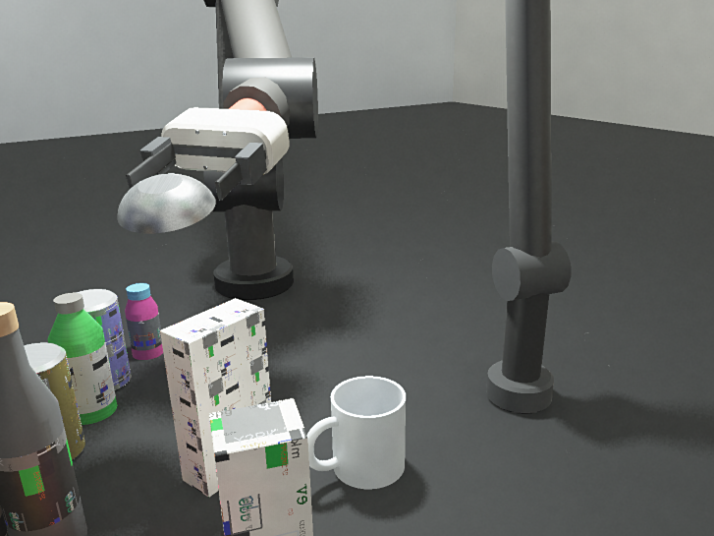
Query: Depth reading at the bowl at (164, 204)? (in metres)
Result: about 0.601 m
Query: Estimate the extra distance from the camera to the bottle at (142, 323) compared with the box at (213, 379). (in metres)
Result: about 0.272 m
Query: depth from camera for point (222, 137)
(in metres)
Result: about 0.707 m
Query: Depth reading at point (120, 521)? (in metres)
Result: about 0.589 m
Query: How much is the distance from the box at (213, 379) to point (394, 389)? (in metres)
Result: about 0.187 m
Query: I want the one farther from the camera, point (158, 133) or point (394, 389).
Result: point (158, 133)
